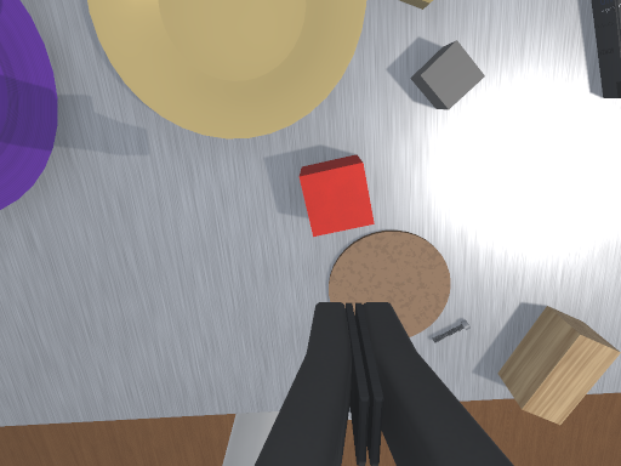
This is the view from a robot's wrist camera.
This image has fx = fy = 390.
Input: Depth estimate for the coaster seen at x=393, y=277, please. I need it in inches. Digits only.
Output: 12.0
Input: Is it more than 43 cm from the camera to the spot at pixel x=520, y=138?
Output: No.
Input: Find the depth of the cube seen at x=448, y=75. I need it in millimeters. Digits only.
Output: 237
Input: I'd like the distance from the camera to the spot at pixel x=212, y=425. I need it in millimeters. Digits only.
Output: 1410
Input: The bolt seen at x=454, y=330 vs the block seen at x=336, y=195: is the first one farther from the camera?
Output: Yes.
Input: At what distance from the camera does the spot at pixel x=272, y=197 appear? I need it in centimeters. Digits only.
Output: 29.1
